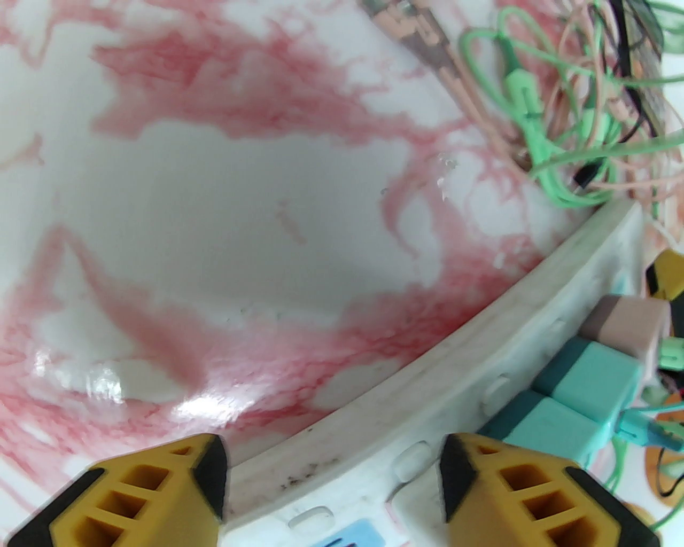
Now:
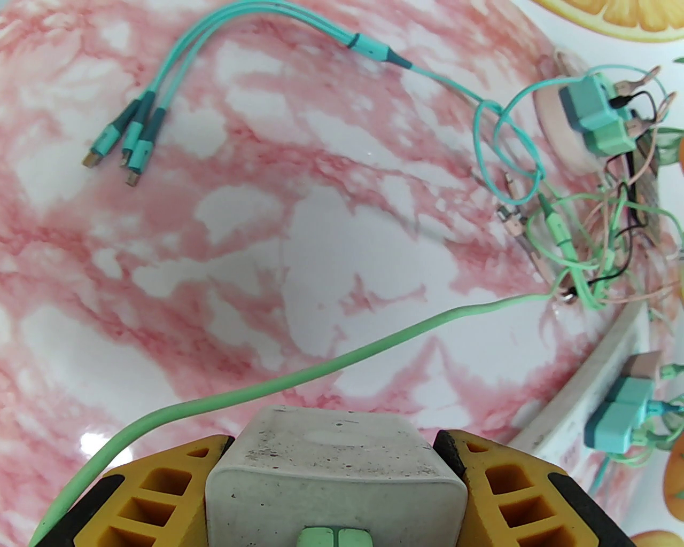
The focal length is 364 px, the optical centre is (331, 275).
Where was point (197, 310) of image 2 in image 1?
out of view
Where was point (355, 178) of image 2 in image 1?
out of view
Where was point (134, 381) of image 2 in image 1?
out of view
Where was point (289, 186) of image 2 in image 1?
out of view
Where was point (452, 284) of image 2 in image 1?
[100, 123]
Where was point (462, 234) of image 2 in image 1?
[140, 31]
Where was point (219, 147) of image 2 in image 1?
out of view
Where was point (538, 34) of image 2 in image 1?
out of view
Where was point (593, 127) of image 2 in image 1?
out of view
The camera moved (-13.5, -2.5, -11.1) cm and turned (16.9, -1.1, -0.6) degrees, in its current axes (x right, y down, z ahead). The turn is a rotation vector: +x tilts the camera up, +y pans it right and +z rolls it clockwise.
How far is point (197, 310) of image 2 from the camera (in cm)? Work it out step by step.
In image 1: out of view, so can't triangulate
Estimated depth ~ 14.7 cm
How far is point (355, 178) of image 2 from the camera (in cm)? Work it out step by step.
In image 1: out of view, so can't triangulate
Estimated depth ~ 18.1 cm
